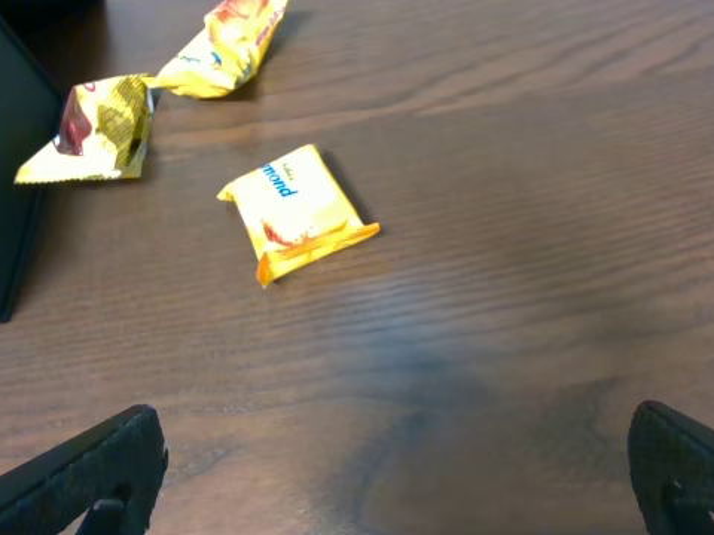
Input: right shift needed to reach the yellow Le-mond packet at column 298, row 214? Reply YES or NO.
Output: NO
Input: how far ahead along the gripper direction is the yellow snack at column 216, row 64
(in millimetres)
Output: 251 mm
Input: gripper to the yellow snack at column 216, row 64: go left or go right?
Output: left
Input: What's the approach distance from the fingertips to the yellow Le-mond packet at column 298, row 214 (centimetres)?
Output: 14.6 cm
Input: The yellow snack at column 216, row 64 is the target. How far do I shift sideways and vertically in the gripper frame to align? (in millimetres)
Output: left: 109 mm, up: 61 mm
